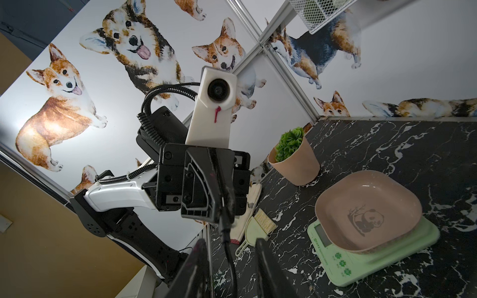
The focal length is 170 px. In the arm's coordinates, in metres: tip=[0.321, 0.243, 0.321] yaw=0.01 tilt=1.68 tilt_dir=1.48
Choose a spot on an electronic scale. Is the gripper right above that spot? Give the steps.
Electronic scale: at (361, 260)
Spot straight below the gripper: (232, 246)
Offset right in the picture ≈ 0.048 m
Offset up in the picture ≈ 0.142 m (as if seen from straight overhead; perspective puts the point's pixel below the landing spot)
Picture right, in the arm's axes = (cos(yaw), sin(yaw)) = (cos(0.01), sin(0.01)) = (1.000, 0.010)
Picture up, in the arm's axes = (-sin(yaw), cos(yaw)) = (-0.010, 1.000)
Move = offset right × picture right + offset up × picture up = 0.048 × (1.000, 0.010) + 0.142 × (-0.010, 1.000) = (0.047, 0.142) m
New position = tip + move = (0.321, 0.243) + (0.047, 0.142) = (0.368, 0.385) m
Length of the move = √(0.047² + 0.142²) = 0.150 m
Lined up (within 0.02 m)? 0.150 ≥ 0.02, so no
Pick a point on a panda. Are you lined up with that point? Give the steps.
Panda: at (366, 210)
Spot straight below the gripper: (232, 246)
Offset right in the picture ≈ 0.112 m
Offset up in the picture ≈ 0.202 m
Picture right, in the arm's axes = (cos(yaw), sin(yaw)) = (cos(0.01), sin(0.01)) = (1.000, 0.010)
Picture up, in the arm's axes = (-sin(yaw), cos(yaw)) = (-0.010, 1.000)
Move = offset right × picture right + offset up × picture up = 0.112 × (1.000, 0.010) + 0.202 × (-0.010, 1.000) = (0.110, 0.203) m
New position = tip + move = (0.321, 0.243) + (0.110, 0.203) = (0.431, 0.446) m
Length of the move = √(0.110² + 0.203²) = 0.231 m
Lined up (within 0.02 m)? 0.231 ≥ 0.02, so no
